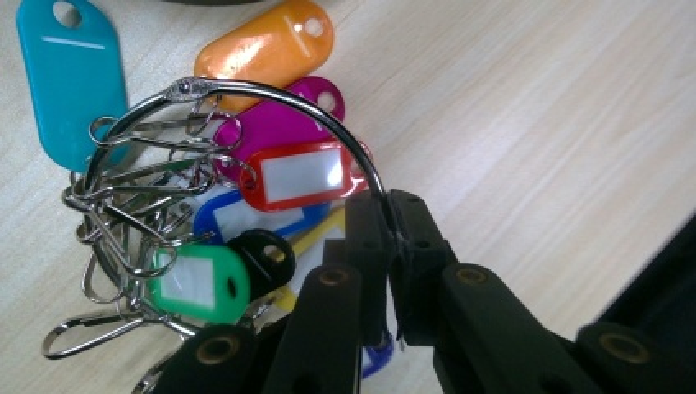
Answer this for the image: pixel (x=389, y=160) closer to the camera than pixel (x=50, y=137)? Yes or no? no
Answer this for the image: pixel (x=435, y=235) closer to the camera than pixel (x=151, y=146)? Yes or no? yes
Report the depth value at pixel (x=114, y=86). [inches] about 4.1 inches
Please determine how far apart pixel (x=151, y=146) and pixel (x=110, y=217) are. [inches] about 1.0 inches
